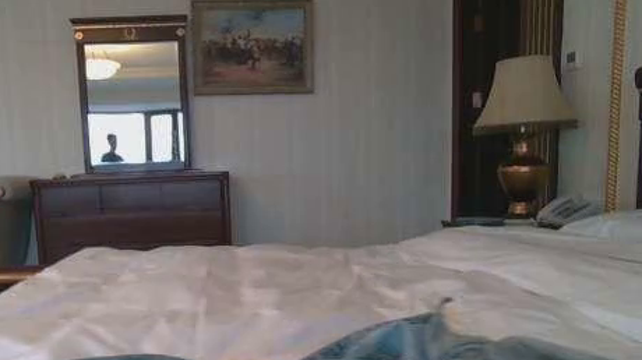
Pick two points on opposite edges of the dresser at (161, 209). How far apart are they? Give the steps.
Real size: about 114.1 cm
Endpoints: (36, 222), (229, 202)
Size in pixels = sqrt((229 - 36)^2 + (222 - 202)^2) = 194 px
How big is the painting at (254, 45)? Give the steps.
Real size: about 76.8 cm
Endpoints: (195, 47), (311, 45)
Size in pixels = sqrt((311 - 195)^2 + (47 - 45)^2) = 116 px
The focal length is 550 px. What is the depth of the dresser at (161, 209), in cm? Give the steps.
Distance from the camera = focal length * real size / size in pixels = 550 * 114.1 / 194 = 323.5 cm
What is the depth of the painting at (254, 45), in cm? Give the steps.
Distance from the camera = focal length * real size / size in pixels = 550 * 76.8 / 116 = 364.1 cm
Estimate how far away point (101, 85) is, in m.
3.58
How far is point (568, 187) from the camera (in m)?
2.56
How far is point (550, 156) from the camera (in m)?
2.66
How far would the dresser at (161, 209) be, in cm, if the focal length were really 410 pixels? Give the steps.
Distance from the camera = focal length * real size / size in pixels = 410 * 114.1 / 194 = 241.1 cm
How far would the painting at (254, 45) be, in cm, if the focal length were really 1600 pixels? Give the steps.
Distance from the camera = focal length * real size / size in pixels = 1600 * 76.8 / 116 = 1059.3 cm
